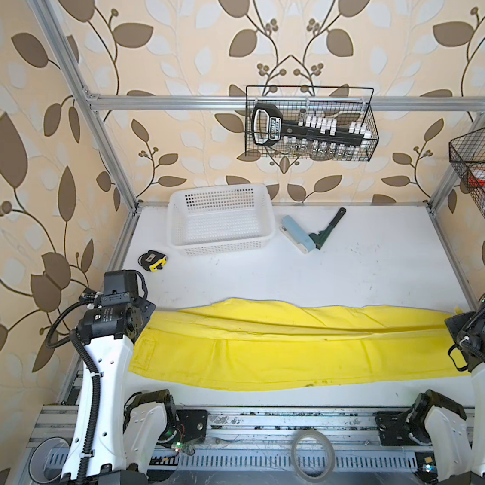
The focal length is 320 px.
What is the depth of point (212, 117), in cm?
98.9
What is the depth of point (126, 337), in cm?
50.7
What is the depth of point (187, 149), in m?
1.075
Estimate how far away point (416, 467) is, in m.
0.712
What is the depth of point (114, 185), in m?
1.152
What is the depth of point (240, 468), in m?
0.709
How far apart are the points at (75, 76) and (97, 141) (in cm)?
20.1
